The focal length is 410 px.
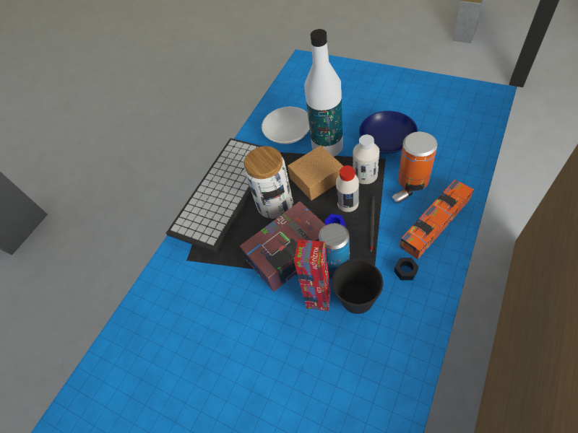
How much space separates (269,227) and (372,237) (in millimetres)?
213

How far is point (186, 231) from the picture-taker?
35.88 inches

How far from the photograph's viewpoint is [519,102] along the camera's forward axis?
1.915m

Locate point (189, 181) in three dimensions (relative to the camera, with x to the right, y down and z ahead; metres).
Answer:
(-0.459, -0.162, 1.915)

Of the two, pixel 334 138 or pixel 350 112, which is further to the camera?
pixel 350 112

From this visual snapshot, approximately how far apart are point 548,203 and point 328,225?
85.5cm

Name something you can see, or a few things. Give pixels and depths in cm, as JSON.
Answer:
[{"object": "pen", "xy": [372, 222], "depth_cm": 86.9}, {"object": "keyboard", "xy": [215, 200], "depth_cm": 94.5}, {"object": "bowl", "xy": [286, 125], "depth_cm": 106.7}, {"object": "bottle", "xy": [347, 189], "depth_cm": 83.5}]

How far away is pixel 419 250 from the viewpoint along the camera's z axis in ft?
2.588

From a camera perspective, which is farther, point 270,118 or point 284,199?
point 270,118

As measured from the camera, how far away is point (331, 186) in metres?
0.938

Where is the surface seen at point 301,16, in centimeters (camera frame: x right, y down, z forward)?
(7.7, -122.0, 253.2)

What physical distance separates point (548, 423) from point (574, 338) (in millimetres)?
154

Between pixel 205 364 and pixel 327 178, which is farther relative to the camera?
pixel 327 178

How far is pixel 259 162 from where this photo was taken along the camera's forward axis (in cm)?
80.7

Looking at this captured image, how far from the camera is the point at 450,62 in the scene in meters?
2.127

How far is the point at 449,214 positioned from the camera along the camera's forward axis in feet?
2.698

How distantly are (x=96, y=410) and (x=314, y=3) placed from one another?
254.9 centimetres

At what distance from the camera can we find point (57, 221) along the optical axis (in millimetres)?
1887
